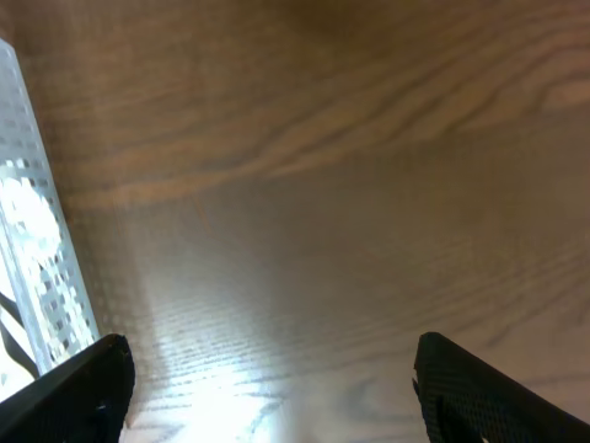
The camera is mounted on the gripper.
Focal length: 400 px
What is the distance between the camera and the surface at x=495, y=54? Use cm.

31.6 cm.

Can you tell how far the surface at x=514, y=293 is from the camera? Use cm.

34.0 cm.

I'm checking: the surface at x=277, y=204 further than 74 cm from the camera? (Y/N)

N.

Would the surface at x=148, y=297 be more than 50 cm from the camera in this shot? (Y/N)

N.

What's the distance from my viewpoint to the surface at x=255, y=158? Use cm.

30.6 cm.

